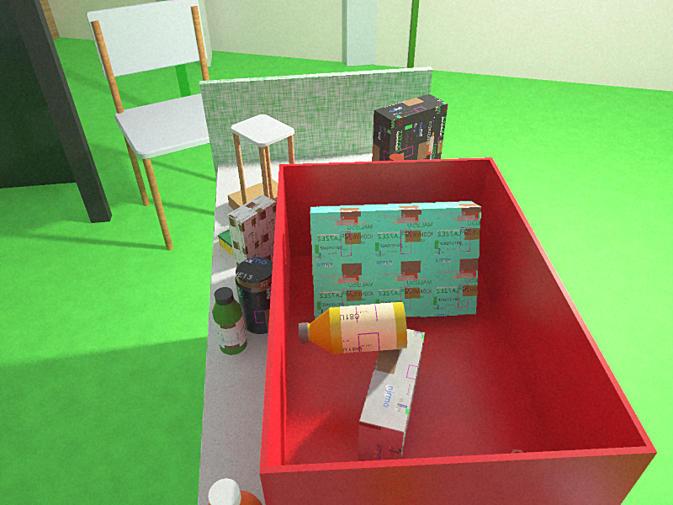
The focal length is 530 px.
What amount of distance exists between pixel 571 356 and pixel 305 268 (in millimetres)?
548

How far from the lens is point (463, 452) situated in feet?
2.526

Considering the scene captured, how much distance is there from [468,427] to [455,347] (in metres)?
0.156

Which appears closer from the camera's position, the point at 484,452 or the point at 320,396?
the point at 484,452

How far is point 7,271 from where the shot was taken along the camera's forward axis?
6.975ft

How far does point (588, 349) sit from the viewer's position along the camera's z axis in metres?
0.651

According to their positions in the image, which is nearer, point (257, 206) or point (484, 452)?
point (484, 452)

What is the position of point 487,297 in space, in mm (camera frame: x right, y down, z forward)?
(290, 86, 1017)

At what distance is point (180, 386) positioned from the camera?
168.9 cm

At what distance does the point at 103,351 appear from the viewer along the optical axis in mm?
1803

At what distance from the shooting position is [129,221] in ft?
7.813

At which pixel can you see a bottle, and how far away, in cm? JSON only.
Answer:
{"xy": [229, 322], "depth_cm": 86.7}

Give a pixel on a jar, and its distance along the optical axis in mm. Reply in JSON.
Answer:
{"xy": [255, 293], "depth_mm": 881}

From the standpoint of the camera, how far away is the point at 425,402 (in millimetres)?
836

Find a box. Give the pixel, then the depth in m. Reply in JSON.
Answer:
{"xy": [397, 257], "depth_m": 0.916}

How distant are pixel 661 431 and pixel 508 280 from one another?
40.60 inches

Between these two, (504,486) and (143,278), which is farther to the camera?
(143,278)

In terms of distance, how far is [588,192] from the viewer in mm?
2539

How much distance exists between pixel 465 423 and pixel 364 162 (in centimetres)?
48.5

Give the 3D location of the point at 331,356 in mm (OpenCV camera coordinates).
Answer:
(-8, 178, 909)
